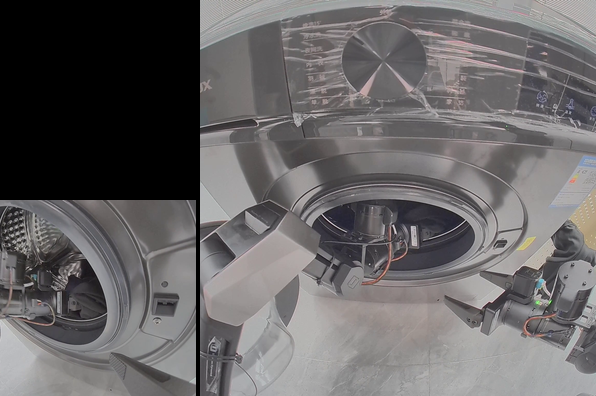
<question>nearer the camera? the point at (57, 324) or the point at (37, 367)</question>
<answer>the point at (57, 324)</answer>
<question>Roughly how far is the point at (143, 265) from the point at (13, 370) in the actual scene? Report lengths in cm.</question>
<answer>70.2 centimeters</answer>
<question>Which has more distance from the camera: the point at (143, 265) or the point at (135, 319)?</question>
<answer>the point at (135, 319)</answer>
<question>Using depth, how far is the point at (37, 367) from the point at (135, 319)? Report lengths in cm.</question>
<answer>55.1 centimeters</answer>
<question>Report the depth value at the point at (13, 370). Report lengths in cm.</question>
<answer>45.3 centimeters</answer>
<question>i need the depth for the point at (111, 322)
Report lengths in cm.</question>
<answer>14.2 centimeters</answer>
